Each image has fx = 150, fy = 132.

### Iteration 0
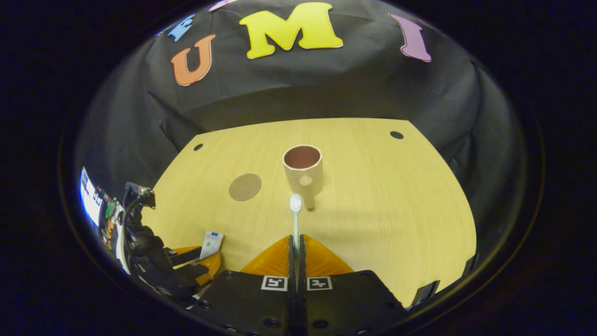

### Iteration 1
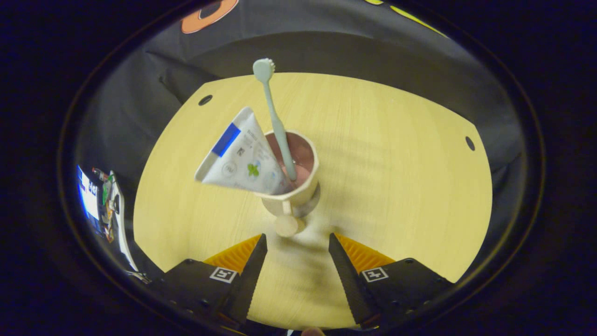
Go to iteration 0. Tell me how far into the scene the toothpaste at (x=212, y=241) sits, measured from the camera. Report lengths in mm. Estimated at 239 mm.
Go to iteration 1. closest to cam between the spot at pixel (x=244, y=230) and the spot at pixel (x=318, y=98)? the spot at pixel (x=244, y=230)
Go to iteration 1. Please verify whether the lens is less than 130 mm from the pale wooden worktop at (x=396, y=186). nope
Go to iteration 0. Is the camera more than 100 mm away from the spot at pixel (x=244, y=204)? yep
